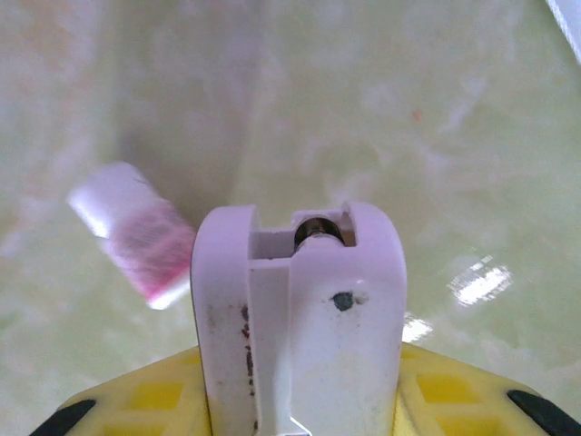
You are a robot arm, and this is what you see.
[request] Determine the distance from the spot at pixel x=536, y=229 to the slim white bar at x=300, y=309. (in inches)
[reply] The distance is about 4.4 inches.
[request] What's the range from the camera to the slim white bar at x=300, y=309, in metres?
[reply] It's roughly 0.057 metres from the lens.
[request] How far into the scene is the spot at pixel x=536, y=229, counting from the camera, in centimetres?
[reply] Roughly 12.7 centimetres from the viewpoint.
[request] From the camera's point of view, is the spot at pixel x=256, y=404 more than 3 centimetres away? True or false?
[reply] true
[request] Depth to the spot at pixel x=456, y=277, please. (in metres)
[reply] It's 0.133 metres away.
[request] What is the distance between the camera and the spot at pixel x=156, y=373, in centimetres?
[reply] The depth is 7.4 centimetres.
